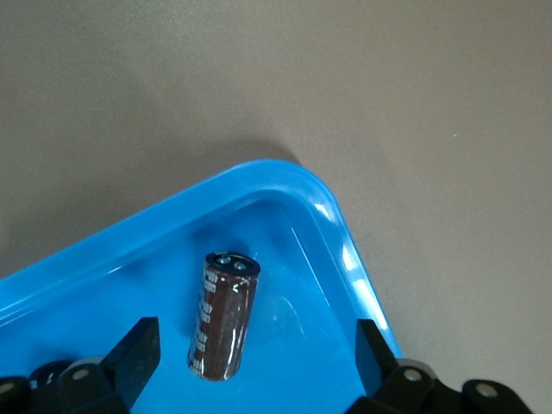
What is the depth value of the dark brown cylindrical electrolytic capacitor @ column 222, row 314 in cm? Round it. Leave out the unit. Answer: 16
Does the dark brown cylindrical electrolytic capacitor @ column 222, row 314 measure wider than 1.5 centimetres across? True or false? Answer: true
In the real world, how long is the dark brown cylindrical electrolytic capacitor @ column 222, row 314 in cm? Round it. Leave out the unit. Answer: 7
